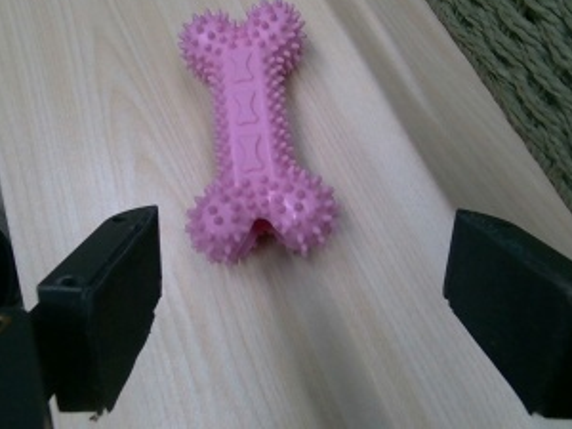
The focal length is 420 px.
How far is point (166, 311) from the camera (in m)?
0.17
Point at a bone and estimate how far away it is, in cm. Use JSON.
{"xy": [256, 151], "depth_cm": 16.1}
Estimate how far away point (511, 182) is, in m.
0.17
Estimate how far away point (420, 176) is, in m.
0.18
